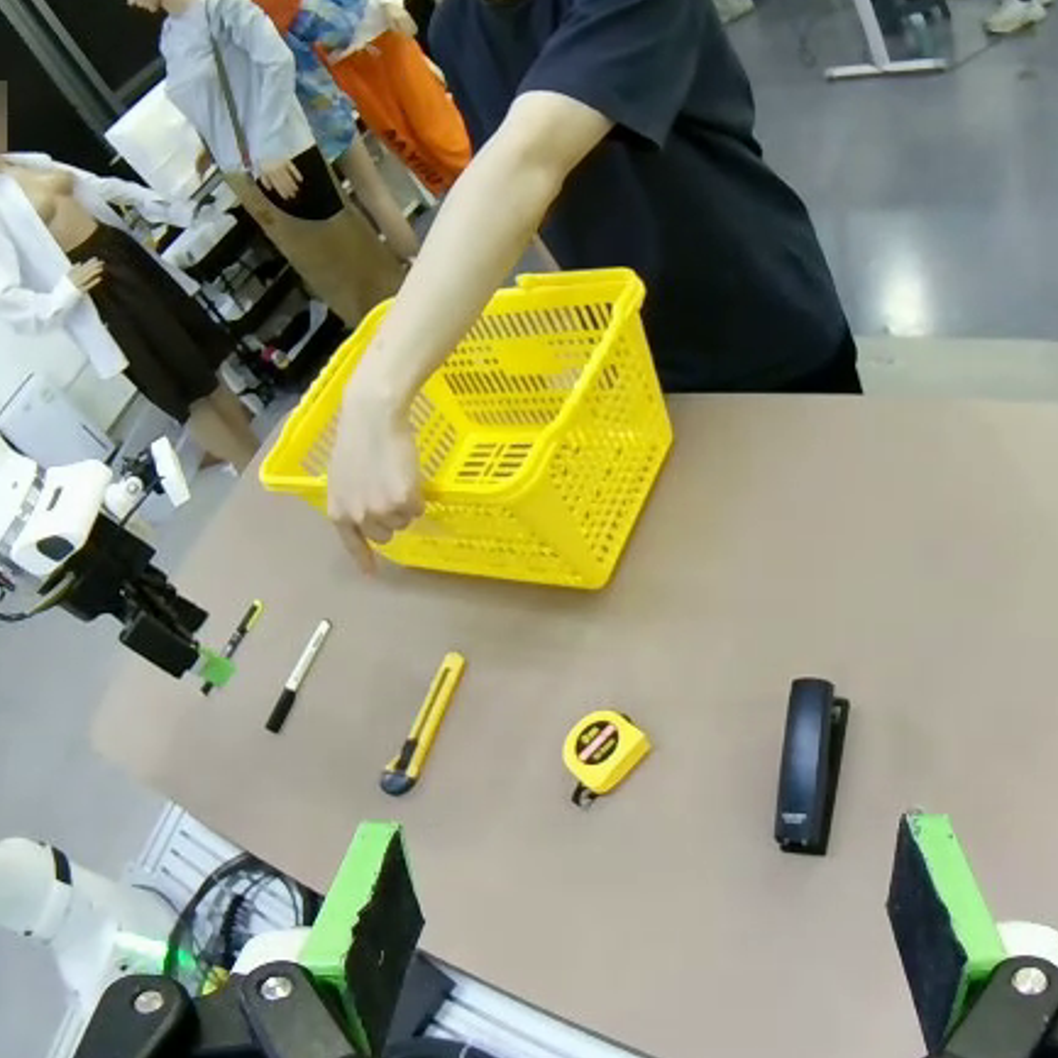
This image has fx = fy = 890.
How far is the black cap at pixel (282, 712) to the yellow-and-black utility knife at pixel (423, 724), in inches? 8.0
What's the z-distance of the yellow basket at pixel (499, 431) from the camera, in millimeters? 993
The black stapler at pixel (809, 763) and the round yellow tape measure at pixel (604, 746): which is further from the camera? round yellow tape measure
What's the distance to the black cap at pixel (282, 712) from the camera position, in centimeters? 87.5
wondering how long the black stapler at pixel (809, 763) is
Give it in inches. 4.7
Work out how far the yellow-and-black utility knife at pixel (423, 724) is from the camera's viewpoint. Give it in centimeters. 78.1
